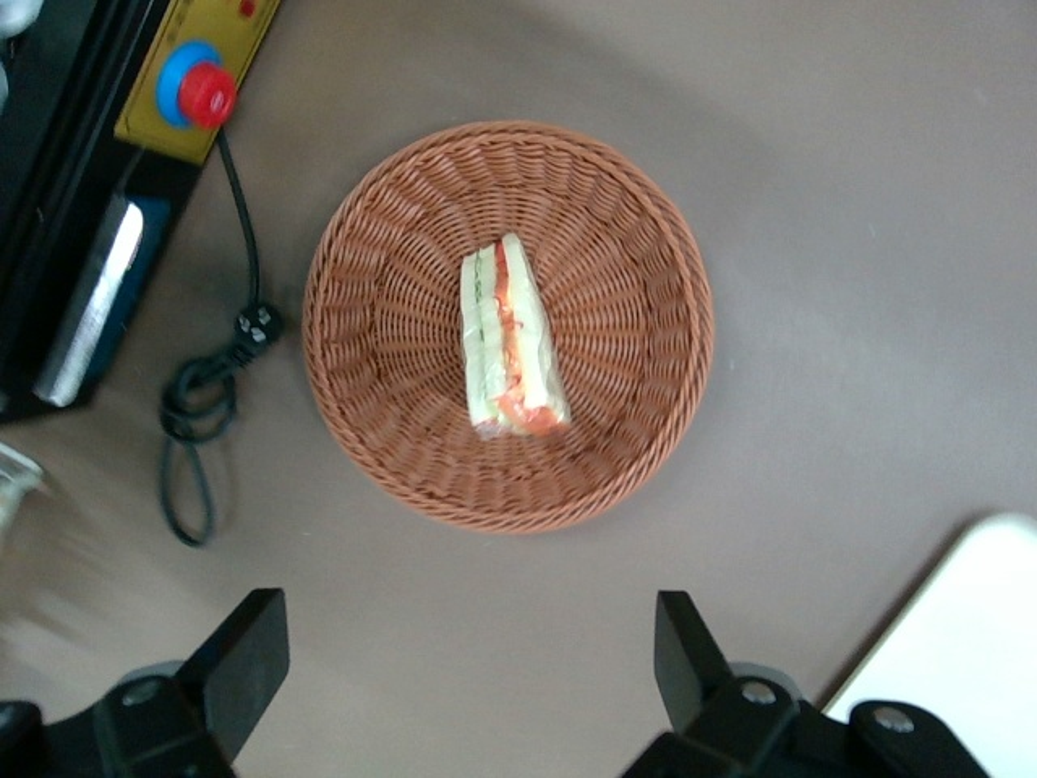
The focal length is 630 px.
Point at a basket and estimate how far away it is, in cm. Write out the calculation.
Pixel: (647, 211)
Edge pixels: (302, 327), (713, 327)
Size in pixels = 713 − 302 = 411 px
True size ≈ 29.2 cm
Distance = focal length × true size ÷ size in pixels = 630 × 29.2 ÷ 411 = 44.8 cm
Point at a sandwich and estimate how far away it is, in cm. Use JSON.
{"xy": [512, 337], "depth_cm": 40.0}
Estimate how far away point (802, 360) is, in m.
0.48
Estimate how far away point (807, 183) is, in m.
0.46
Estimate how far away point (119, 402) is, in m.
0.54
